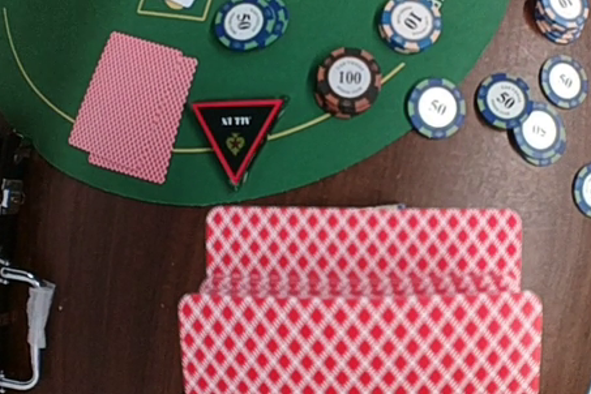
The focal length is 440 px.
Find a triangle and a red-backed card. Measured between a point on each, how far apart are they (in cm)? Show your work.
Triangle: pixel (236, 127), depth ≈ 27.0 cm
Red-backed card: pixel (308, 388), depth ≈ 6.7 cm
Difference in the image plane ≈ 9.4 cm
Depth difference = 27.0 - 6.7 = 20.3 cm
Distance = √(difference in the image plane² + depth difference²) = √(9.4² + 20.3²) = 22.4 cm
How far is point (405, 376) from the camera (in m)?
0.07
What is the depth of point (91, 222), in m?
0.28
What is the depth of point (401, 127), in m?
0.28
